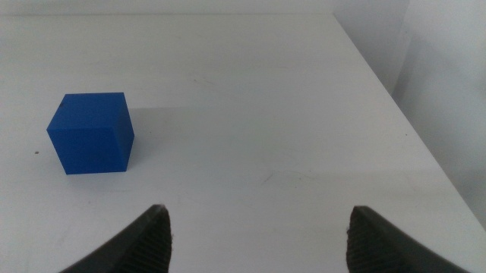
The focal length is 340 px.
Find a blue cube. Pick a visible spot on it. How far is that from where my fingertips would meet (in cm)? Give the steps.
Where the fingertips would meet: at (262, 227), depth ≈ 11.9 cm
Blue cube: at (92, 133), depth ≈ 27.4 cm
Ahead = object depth - fingertip depth = 27.4 - 11.9 = 15.5 cm
Right of the fingertips ≈ -12.6 cm
Down from the fingertips ≈ -3.4 cm
Straight-line distance = √(ahead² + right² + down²) = √(15.5² + (-12.6)² + (-3.4)²) = 20.3 cm
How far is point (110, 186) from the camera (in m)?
0.291
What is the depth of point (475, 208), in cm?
45.2
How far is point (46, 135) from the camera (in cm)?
34.1
